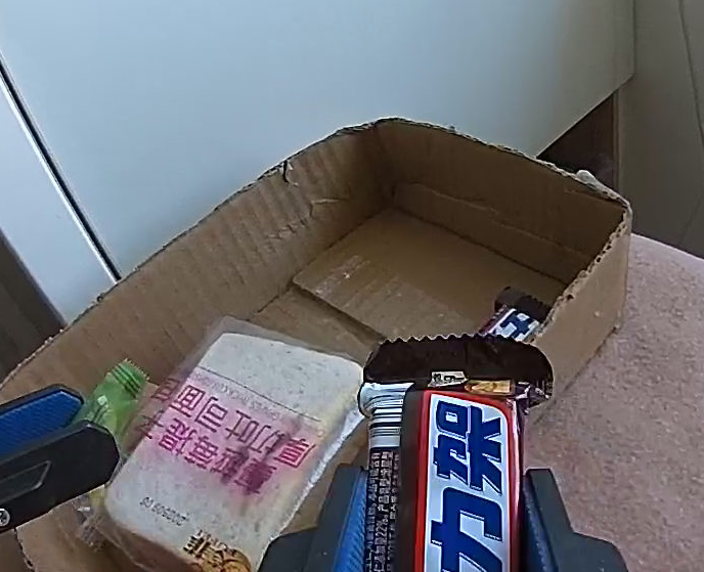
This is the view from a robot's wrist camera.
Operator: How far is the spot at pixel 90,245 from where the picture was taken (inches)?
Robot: The depth is 13 in.
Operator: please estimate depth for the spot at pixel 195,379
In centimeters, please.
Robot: About 25 cm from the camera.
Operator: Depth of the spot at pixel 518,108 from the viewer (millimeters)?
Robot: Depth: 551 mm.
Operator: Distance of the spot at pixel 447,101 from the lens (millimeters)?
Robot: Somewhere near 482 mm.
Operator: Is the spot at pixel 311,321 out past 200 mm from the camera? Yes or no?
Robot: yes
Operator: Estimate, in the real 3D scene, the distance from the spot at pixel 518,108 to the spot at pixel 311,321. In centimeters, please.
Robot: Around 34 cm.
